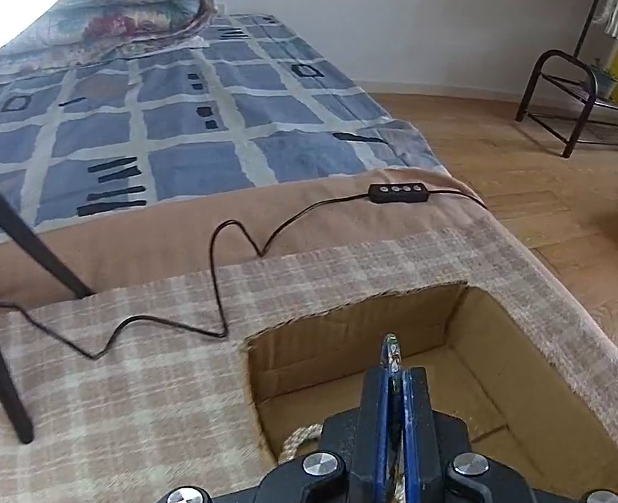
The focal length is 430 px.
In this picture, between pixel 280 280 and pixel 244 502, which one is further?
pixel 280 280

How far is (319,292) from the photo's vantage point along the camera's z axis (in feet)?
1.146

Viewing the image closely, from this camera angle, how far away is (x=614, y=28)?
126.4 centimetres

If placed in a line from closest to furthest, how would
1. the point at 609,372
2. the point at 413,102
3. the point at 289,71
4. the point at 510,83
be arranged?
1. the point at 609,372
2. the point at 289,71
3. the point at 413,102
4. the point at 510,83

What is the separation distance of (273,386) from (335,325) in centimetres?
5.7

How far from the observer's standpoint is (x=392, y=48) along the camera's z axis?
5.129 ft

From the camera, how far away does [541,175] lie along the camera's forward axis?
4.359ft

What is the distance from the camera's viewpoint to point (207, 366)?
290 mm

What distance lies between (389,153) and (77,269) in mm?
424

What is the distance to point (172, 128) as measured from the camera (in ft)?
1.926

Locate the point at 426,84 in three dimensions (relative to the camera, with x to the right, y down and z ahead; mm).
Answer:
(484, -730, 1727)

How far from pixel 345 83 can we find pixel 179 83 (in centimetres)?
32.1

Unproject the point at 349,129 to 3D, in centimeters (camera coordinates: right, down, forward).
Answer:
(5.7, -18.6, 64.0)

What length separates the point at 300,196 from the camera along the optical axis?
0.451 m

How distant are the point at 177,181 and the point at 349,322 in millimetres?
310

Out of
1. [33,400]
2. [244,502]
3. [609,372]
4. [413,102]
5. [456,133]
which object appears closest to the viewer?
[244,502]

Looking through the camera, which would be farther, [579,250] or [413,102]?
[413,102]

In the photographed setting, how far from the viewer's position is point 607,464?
0.189 metres

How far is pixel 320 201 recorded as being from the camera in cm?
44.0

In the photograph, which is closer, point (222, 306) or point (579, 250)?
point (222, 306)

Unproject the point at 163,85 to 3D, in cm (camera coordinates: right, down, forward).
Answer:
(-27.3, -29.7, 71.4)

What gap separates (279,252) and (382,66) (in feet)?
4.823

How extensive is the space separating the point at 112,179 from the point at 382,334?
376 mm
